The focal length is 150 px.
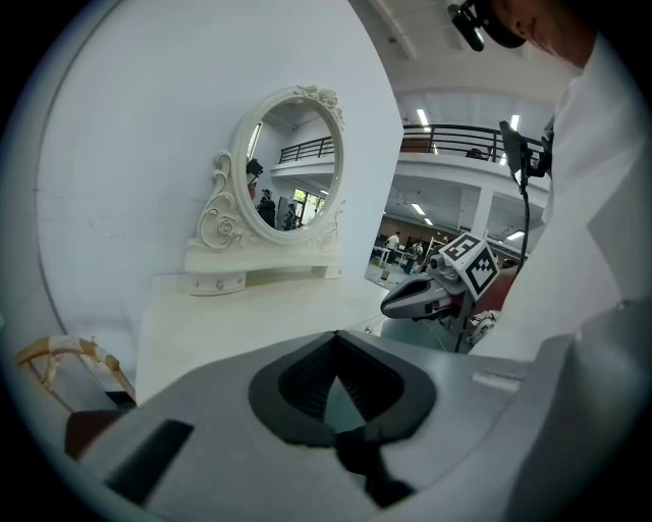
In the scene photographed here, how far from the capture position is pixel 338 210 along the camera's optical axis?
87.5 cm

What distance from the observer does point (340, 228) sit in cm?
95.4

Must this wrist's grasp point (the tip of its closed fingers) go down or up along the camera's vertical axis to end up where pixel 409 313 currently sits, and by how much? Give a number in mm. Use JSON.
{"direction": "down", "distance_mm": 30}

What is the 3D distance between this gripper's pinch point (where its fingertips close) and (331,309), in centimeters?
47.5

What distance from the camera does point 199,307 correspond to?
33.9cm

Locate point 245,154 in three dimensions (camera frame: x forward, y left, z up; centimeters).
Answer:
(43.3, 29.5, 37.0)

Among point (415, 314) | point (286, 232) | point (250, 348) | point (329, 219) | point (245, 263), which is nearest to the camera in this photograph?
point (415, 314)

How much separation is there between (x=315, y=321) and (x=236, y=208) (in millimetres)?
485

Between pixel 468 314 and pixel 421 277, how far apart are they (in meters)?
0.106

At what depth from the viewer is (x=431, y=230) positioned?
16.658 feet

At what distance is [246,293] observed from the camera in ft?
1.606

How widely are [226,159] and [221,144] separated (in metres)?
0.061

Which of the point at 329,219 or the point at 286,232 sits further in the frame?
the point at 329,219

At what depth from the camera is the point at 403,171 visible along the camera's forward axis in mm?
3081

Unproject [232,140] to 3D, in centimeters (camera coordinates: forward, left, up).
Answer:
(38.8, 32.7, 40.7)

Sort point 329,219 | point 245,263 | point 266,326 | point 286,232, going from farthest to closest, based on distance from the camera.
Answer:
point 329,219 > point 286,232 > point 245,263 > point 266,326

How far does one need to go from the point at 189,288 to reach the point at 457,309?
664 millimetres

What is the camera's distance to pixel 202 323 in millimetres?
297

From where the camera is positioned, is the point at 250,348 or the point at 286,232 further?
the point at 286,232

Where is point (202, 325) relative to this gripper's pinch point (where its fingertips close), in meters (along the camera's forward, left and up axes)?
(0.182, 0.316, -0.104)

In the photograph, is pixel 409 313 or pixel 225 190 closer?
pixel 409 313

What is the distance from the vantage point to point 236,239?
0.534m

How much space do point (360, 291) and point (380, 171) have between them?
3.051 feet

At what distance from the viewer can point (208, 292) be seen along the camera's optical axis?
41.3 centimetres

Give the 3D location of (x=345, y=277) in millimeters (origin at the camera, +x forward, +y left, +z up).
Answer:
(954, -101, -108)

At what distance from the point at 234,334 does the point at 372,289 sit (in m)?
0.758

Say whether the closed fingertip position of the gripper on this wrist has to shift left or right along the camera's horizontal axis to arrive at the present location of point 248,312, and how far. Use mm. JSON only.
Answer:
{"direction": "left", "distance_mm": 247}
